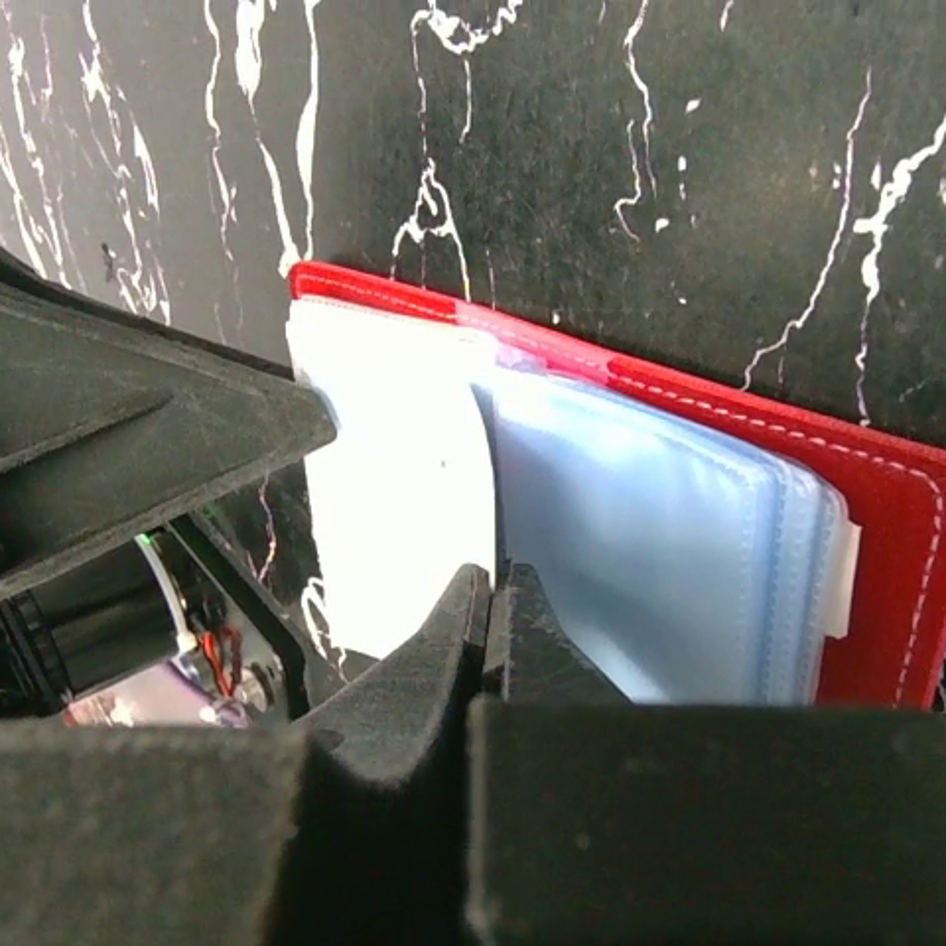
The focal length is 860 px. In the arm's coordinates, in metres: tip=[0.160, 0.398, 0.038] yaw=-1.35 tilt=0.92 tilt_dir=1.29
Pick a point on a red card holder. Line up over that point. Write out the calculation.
Red card holder: pixel (911, 491)
Going straight down, the gripper lands at: (584, 539)
Offset right in the picture ≈ 0.059 m
Offset up in the picture ≈ 0.034 m
Picture right, in the arm's axes = (cos(yaw), sin(yaw)) = (cos(-1.35), sin(-1.35)) = (0.219, -0.976)
Picture up, in the arm's axes = (-sin(yaw), cos(yaw)) = (0.976, 0.219)
Move = offset right × picture right + offset up × picture up = 0.059 × (0.219, -0.976) + 0.034 × (0.976, 0.219) = (0.046, -0.050) m
Goal = tip + move = (0.160, 0.398) + (0.046, -0.050) = (0.206, 0.348) m
Distance to move = √(0.046² + (-0.050)²) = 0.068 m
Lined up before the move (within 0.02 m)? 0.068 ≥ 0.02, so no
